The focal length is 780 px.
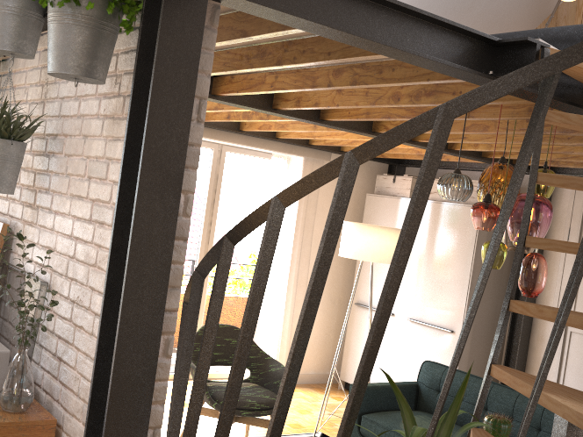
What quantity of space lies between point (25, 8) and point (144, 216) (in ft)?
3.98

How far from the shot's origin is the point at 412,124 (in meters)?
1.82

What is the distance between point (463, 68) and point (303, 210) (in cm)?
486

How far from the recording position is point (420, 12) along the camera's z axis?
2.64 metres

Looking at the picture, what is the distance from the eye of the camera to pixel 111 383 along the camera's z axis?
212 centimetres

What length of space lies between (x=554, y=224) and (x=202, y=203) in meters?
3.16

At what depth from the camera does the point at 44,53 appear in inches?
126

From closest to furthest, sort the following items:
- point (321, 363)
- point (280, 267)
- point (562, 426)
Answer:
1. point (562, 426)
2. point (280, 267)
3. point (321, 363)

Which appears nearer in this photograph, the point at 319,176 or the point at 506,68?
the point at 319,176

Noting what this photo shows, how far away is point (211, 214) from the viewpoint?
7328 mm

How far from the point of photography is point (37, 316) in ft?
9.34

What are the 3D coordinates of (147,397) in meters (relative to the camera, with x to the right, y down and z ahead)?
(-0.40, 0.51, 2.19)

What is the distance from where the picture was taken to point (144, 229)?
2.13 meters

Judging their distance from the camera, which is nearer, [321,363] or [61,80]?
[61,80]

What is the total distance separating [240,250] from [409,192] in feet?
5.65

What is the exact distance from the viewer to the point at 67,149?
2873mm

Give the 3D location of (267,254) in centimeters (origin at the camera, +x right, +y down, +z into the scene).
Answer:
(-6, 9, 207)

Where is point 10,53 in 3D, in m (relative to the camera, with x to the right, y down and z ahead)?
(-1.05, -0.62, 2.94)

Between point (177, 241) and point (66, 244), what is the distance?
650mm

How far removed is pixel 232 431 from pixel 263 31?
3902 mm

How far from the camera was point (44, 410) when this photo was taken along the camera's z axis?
2.68 metres

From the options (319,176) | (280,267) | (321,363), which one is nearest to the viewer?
(319,176)

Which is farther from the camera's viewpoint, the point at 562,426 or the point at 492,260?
the point at 562,426
